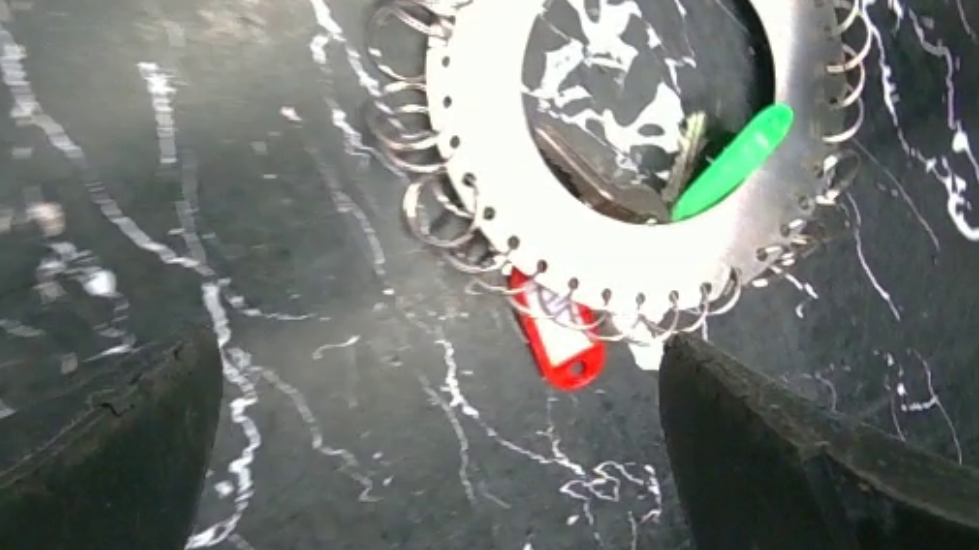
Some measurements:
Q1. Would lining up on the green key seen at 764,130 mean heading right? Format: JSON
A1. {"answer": true}

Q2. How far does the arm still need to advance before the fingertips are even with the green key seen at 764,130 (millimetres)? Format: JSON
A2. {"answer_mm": 105}

